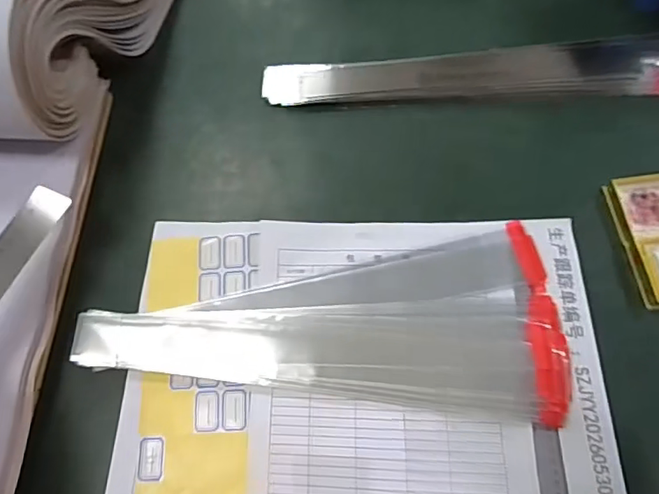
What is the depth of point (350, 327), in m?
0.398
